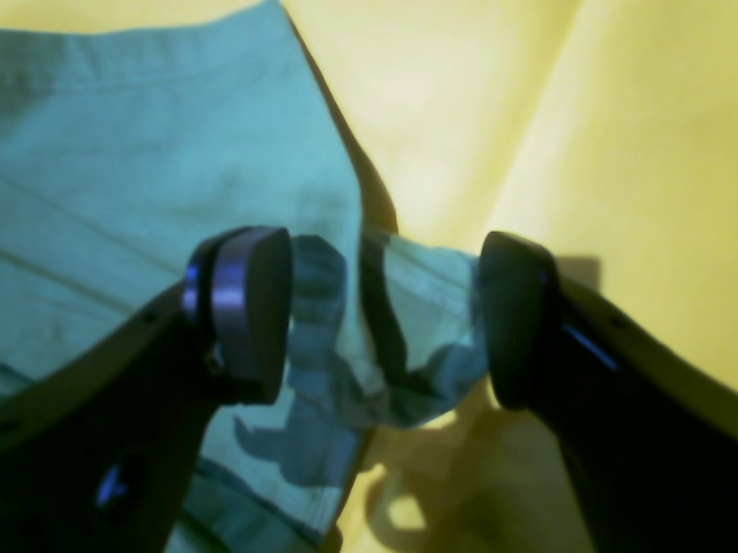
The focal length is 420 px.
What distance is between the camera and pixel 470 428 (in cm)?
15.7

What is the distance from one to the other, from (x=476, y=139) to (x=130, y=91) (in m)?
0.119

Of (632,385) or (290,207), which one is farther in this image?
(290,207)

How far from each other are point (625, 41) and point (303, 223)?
0.127 meters

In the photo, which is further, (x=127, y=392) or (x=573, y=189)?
(x=573, y=189)

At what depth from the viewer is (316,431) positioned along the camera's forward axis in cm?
15.7

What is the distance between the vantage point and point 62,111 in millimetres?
145

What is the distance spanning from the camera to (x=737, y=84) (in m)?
0.140

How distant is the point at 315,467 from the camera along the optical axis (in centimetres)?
15.8

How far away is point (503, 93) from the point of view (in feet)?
0.482

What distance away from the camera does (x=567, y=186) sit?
0.148 m

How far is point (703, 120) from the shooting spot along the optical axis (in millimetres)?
142

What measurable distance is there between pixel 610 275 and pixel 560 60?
0.078 m

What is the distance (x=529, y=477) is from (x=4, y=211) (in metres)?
0.211

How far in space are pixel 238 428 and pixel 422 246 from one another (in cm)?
9.8

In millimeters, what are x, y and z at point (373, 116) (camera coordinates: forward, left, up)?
(151, -2, 58)

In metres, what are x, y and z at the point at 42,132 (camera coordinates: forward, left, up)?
(0.147, 0.112, 0.049)

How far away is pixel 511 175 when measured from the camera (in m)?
0.149

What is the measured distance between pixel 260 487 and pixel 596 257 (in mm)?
152

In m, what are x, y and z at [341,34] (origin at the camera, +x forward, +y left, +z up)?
(0.150, 0.010, 0.086)

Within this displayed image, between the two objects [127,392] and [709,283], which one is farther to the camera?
[709,283]
